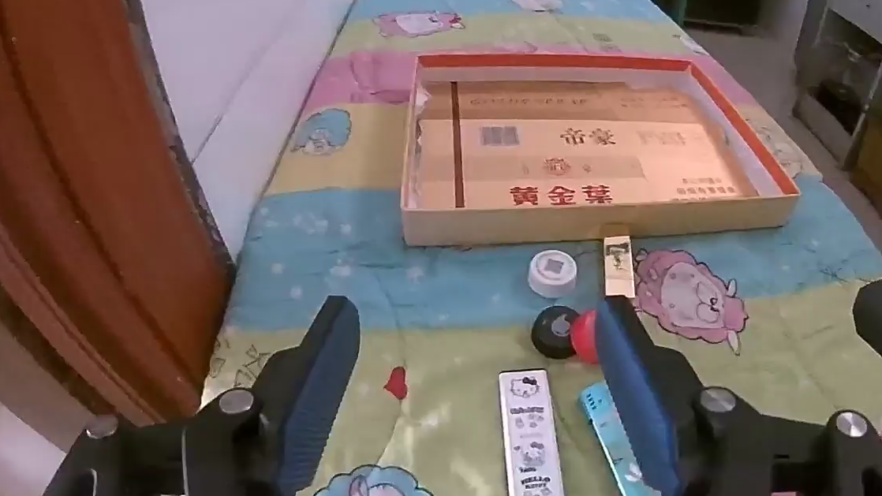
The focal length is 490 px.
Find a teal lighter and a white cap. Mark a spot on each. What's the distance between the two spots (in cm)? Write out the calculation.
Teal lighter: pixel (615, 449), depth ≈ 20.0 cm
White cap: pixel (552, 273), depth ≈ 28.5 cm
Offset across the image ≈ 7.6 cm
Depth offset = 28.5 - 20.0 = 8.5 cm
Distance = √(offset across the image² + depth offset²) = √(7.6² + 8.5²) = 11.4 cm
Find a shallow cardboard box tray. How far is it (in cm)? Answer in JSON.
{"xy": [603, 221], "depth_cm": 30.9}
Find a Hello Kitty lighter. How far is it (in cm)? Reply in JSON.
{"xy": [532, 442], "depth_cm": 20.4}
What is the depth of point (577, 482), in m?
0.196
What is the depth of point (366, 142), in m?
0.406
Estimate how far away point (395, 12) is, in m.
0.670
